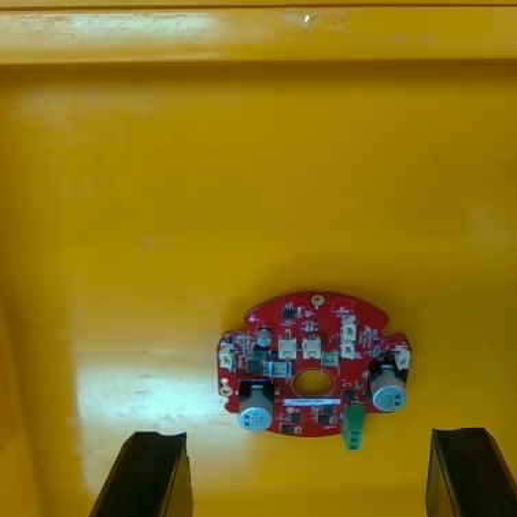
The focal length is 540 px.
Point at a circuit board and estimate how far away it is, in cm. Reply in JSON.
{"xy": [350, 353], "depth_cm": 25.1}
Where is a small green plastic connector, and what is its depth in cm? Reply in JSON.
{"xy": [353, 417], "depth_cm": 26.7}
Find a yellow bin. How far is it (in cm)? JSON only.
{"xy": [439, 54], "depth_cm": 16.4}
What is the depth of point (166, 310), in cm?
25.5
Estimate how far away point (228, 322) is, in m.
0.26
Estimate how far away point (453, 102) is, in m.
0.23
